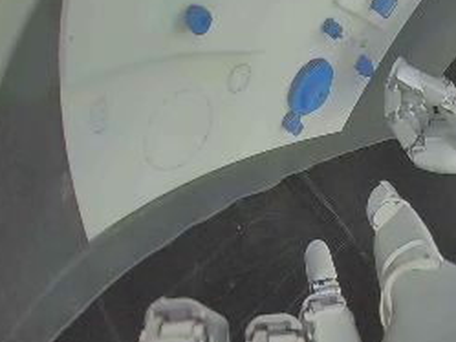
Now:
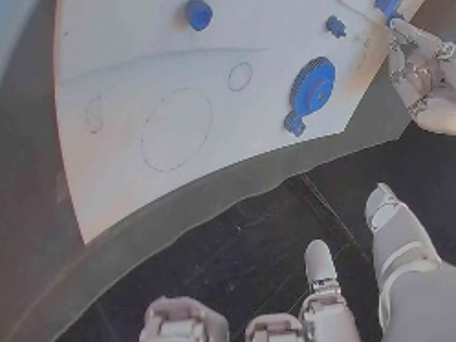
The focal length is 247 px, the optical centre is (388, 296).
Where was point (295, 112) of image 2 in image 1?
[293, 112]
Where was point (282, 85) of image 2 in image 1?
[281, 85]
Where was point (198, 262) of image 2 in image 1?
[198, 260]
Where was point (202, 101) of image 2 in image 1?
[202, 102]
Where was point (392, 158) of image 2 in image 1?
[391, 156]
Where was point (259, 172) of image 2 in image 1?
[258, 171]
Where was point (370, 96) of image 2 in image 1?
[368, 95]
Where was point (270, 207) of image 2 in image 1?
[269, 206]
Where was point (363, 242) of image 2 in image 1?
[362, 240]
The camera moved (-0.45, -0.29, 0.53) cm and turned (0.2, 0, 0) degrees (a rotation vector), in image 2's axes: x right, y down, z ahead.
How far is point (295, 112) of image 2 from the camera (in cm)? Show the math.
Same point in image 1: (293, 112)
Lens distortion: too large to triangulate
Depth by eye ≈ 24.6 cm
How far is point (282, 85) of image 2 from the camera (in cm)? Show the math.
Same point in image 1: (281, 85)
Lens distortion: too large to triangulate
Depth by eye ≈ 20.2 cm
